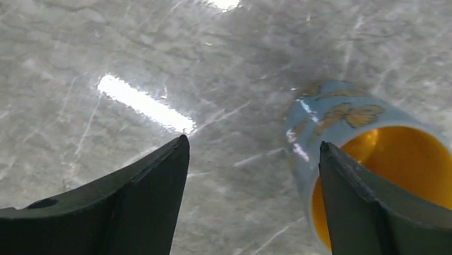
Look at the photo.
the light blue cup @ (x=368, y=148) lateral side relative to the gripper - Right
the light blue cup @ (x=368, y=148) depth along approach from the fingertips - 0.062 m
